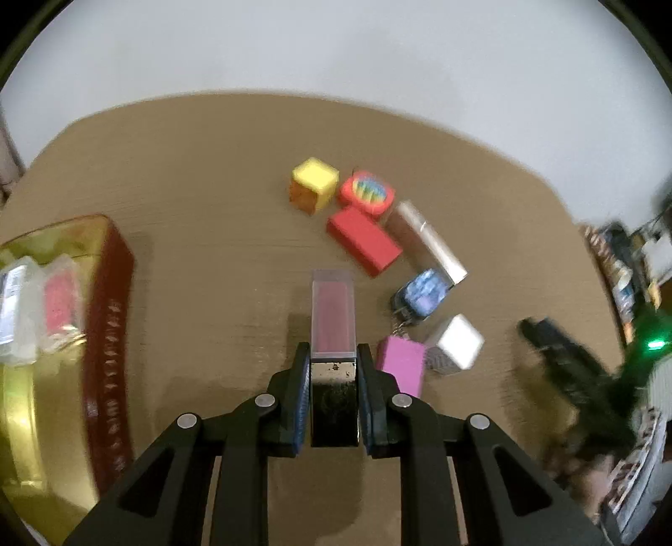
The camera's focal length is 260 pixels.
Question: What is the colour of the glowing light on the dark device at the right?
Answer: Bright green

Question: how far is it the spot at pixel [273, 235] to the red block located at [363, 242]
Reply in plain English.
Answer: Straight line: 7.5 cm.

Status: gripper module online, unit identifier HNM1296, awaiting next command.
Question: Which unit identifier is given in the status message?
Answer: The unit identifier given is HNM1296.

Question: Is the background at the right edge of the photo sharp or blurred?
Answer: Somewhat blurred

Question: Could you estimate how far the champagne metal box located at [426, 242] is from the camera? Reply in plain English.
Answer: About 20.2 cm.

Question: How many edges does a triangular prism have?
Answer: Nine edges

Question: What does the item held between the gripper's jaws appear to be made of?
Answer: It appears to be made of clear plastic with a shiny, dark section at one end.

